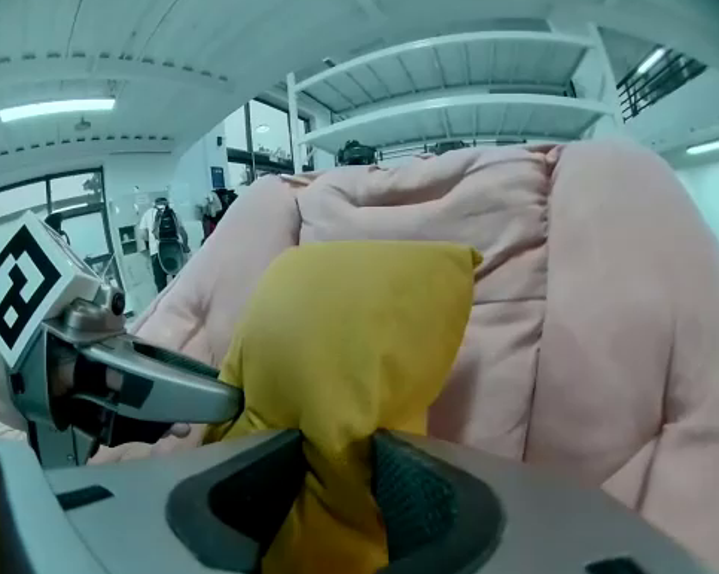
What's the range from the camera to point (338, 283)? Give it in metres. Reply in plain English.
The depth of point (338, 283) is 0.129 metres.
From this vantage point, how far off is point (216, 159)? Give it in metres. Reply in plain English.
In camera coordinates, point (216, 159) has a depth of 3.768 metres.
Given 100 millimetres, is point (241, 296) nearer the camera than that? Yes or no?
No.
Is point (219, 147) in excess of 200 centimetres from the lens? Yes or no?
Yes.
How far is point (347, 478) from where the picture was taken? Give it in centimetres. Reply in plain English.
The estimated depth of point (347, 478) from the camera is 9.0 centimetres.
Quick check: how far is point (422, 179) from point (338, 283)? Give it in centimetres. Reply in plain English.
Point (338, 283) lies at a distance from point (422, 179) of about 21.5 centimetres.
